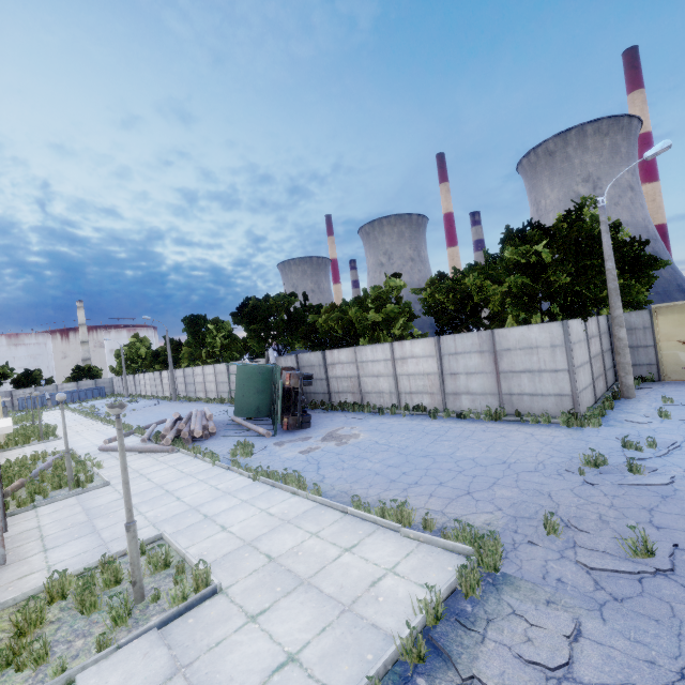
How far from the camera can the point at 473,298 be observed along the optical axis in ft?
60.4

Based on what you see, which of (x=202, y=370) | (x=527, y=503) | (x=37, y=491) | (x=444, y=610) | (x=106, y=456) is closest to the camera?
(x=444, y=610)

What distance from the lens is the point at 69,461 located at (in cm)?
1218

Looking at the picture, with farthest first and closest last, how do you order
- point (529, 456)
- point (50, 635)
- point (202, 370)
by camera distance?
point (202, 370)
point (529, 456)
point (50, 635)

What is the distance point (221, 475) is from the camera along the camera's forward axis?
38.3ft

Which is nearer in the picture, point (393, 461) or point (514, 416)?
point (393, 461)

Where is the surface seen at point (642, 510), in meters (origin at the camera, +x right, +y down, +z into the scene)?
(5.74, 3.20, 6.55)

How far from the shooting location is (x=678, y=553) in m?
5.28

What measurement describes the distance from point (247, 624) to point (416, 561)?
2.83 meters

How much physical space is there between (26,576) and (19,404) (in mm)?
66772

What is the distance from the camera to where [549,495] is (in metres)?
7.56

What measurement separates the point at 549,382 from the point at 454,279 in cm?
960

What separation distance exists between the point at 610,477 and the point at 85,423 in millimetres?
37263

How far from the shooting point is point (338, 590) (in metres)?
5.43

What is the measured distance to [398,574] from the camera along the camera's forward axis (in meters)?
5.63

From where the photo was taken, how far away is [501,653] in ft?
13.2

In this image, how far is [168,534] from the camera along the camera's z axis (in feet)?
25.2

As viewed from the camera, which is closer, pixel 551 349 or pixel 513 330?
pixel 551 349

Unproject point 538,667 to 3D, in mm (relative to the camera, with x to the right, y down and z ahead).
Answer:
(2188, 3620, 3816)

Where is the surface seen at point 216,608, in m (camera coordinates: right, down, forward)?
(-1.97, 4.17, 5.38)

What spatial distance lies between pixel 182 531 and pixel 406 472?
5.93 meters

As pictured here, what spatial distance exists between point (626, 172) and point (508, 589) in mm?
96598

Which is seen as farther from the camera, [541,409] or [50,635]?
[541,409]
